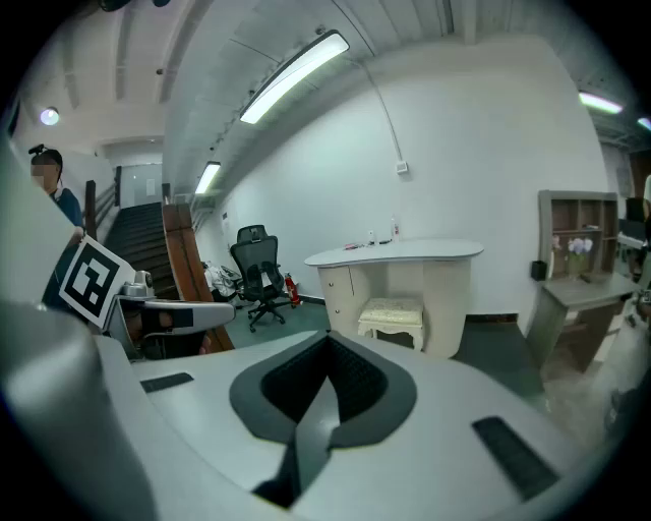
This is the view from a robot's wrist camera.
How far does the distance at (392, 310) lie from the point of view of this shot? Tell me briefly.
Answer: The camera is 81.7 cm from the distance at (392, 310).
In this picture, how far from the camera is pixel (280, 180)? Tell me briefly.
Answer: Maybe 178.1 cm.
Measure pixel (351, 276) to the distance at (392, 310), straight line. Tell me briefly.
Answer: roughly 33.0 cm
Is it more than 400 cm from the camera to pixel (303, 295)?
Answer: No
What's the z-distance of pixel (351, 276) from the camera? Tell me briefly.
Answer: The camera is 98.6 cm from pixel (351, 276).
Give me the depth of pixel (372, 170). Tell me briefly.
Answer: 113.5 cm, roughly.
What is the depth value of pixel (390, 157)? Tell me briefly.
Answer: Its depth is about 102.7 cm.
